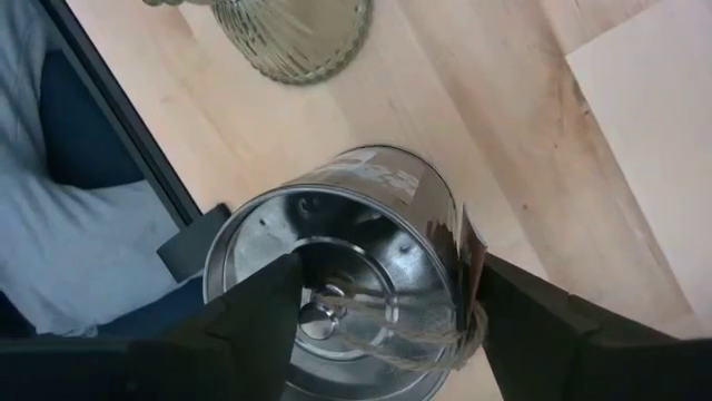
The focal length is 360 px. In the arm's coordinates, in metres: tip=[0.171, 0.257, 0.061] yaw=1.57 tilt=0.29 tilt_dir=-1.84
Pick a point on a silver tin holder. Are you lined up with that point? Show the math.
Silver tin holder: pixel (367, 238)
Going straight down, the gripper lands at: (386, 262)
Gap right in the picture ≈ -0.004 m
Gap up in the picture ≈ 0.011 m
Picture right, in the arm's axes = (cos(yaw), sin(yaw)) = (cos(1.57), sin(1.57)) = (0.001, 1.000)
Picture up, in the arm's axes = (-sin(yaw), cos(yaw)) = (-1.000, 0.001)
Move = gap right · picture right + gap up · picture up = -0.004 · (0.001, 1.000) + 0.011 · (-1.000, 0.001) = (-0.011, -0.004) m
New position = tip + move = (0.171, 0.257) + (-0.011, -0.004) = (0.160, 0.253) m
Length of the move = √((-0.011)² + (-0.004)²) = 0.012 m
Lined up (within 0.02 m)? 0.012 < 0.02, so yes
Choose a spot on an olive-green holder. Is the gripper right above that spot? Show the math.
Olive-green holder: pixel (292, 35)
Going straight down, the gripper lands at: (386, 262)
Gap right in the picture ≈ -0.063 m
Gap up in the picture ≈ 0.077 m
Picture right, in the arm's axes = (cos(yaw), sin(yaw)) = (cos(1.57), sin(1.57)) = (0.001, 1.000)
Picture up, in the arm's axes = (-sin(yaw), cos(yaw)) = (-1.000, 0.001)
Move = gap right · picture right + gap up · picture up = -0.063 · (0.001, 1.000) + 0.077 · (-1.000, 0.001) = (-0.077, -0.063) m
New position = tip + move = (0.171, 0.257) + (-0.077, -0.063) = (0.094, 0.194) m
Length of the move = √((-0.077)² + (-0.063)²) = 0.099 m
Lined up (within 0.02 m)? 0.099 ≥ 0.02, so no
